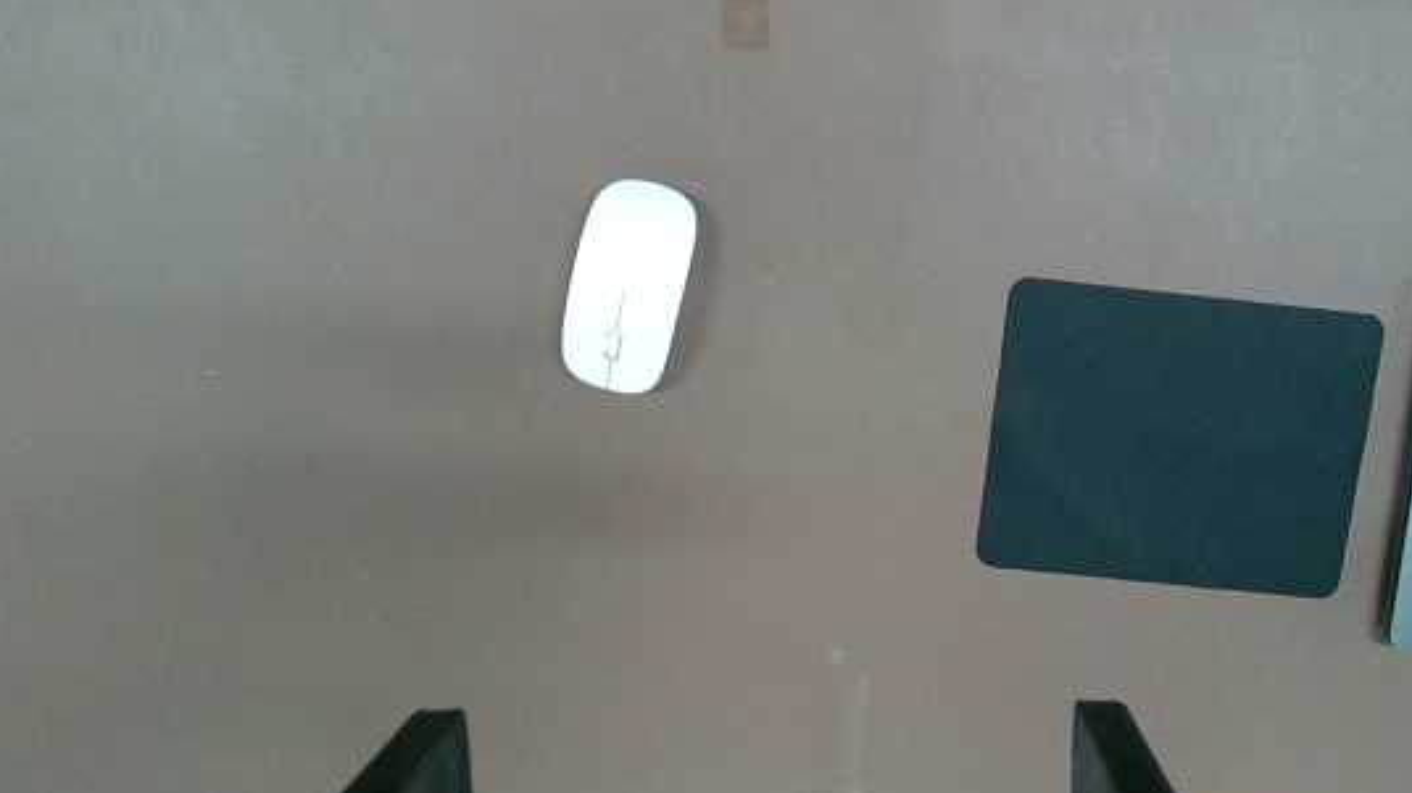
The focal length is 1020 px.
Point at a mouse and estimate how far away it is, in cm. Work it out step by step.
Position in the image: (636, 246)
Opposite edges: (603, 387), (651, 182)
Apparent span = sqrt((651 - 603)^2 + (387 - 182)^2) = 211 px
Actual span: about 11.0 cm
Depth = focal length * actual span / apparent span = 1020 * 11.0 / 211 = 53.2 cm
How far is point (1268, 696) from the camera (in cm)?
58.3
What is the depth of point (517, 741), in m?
0.58
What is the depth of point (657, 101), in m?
0.53
